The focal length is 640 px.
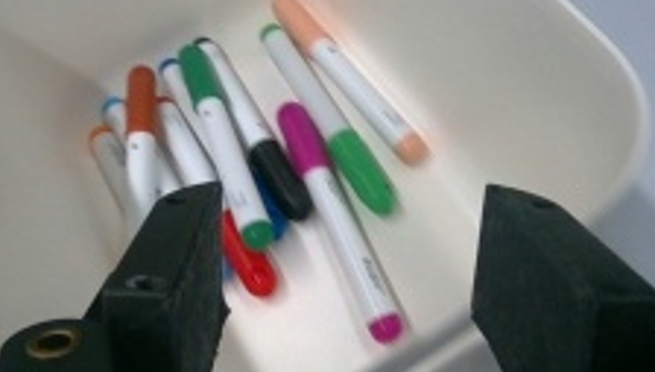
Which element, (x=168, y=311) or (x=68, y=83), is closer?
(x=168, y=311)

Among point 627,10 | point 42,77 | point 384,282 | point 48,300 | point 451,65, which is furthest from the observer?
point 627,10

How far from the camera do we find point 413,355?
0.487 feet

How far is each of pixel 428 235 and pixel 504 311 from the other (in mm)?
213

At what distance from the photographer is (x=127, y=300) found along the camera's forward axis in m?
0.069

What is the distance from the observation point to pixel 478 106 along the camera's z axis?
0.270 metres

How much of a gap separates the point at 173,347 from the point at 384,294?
0.222m

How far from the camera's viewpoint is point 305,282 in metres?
0.304

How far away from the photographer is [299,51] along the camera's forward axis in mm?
356

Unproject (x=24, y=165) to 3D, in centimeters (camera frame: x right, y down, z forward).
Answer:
(-12.7, -0.9, 26.0)

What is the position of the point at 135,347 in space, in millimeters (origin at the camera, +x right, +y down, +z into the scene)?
(-21, 18, 70)

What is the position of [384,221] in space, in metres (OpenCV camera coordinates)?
(0.027, 0.017, 0.310)

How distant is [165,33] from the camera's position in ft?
1.182

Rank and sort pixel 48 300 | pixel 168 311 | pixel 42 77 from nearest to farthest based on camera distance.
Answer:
pixel 168 311
pixel 48 300
pixel 42 77

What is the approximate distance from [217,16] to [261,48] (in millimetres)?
33

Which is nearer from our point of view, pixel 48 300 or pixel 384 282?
pixel 48 300

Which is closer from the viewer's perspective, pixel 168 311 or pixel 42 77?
pixel 168 311

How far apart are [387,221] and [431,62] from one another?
0.077 metres

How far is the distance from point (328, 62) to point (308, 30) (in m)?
0.025

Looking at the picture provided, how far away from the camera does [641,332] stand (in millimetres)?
70

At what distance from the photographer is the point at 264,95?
1.158 feet

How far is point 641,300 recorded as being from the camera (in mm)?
69

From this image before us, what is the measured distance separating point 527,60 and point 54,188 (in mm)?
202
